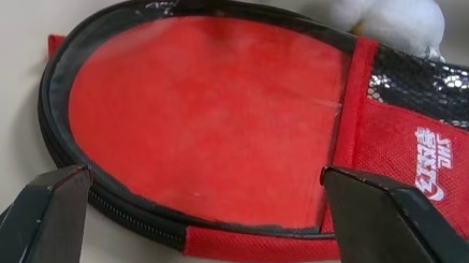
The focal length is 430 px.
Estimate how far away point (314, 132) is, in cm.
21.0
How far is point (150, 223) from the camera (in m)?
0.17
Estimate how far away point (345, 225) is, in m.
0.09
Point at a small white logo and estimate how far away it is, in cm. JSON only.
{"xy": [434, 157], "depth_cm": 20.5}
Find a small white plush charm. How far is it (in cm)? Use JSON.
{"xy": [385, 10], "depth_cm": 25.5}
